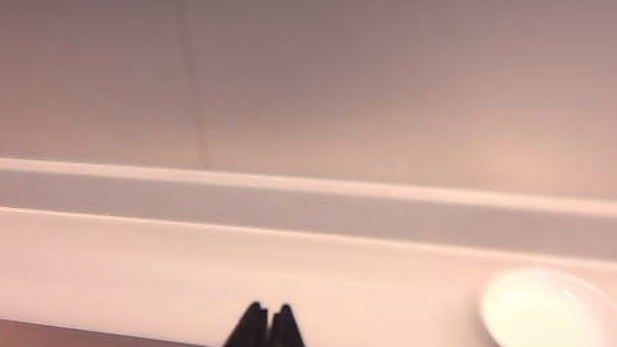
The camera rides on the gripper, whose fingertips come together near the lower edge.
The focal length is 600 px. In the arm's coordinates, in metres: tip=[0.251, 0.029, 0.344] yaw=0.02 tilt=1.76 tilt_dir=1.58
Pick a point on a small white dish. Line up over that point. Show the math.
Small white dish: pixel (555, 321)
Where the gripper would land: below the image
Gap right in the image ≈ 0.169 m
Gap up in the image ≈ 0.296 m
Image right, in the arm's axes = (cos(yaw), sin(yaw)) = (cos(0.02), sin(0.02)) = (1.000, 0.020)
Image up, in the arm's axes = (-sin(yaw), cos(yaw)) = (-0.020, 1.000)
Move = gap right × image right + gap up × image up = 0.169 × (1.000, 0.020) + 0.296 × (-0.020, 1.000) = (0.163, 0.299) m
Target = tip + move = (0.251, 0.029) + (0.163, 0.299) = (0.414, 0.328) m
Distance to move = √(0.163² + 0.299²) = 0.341 m
Lined up before the move (within 0.02 m)? 0.341 ≥ 0.02, so no
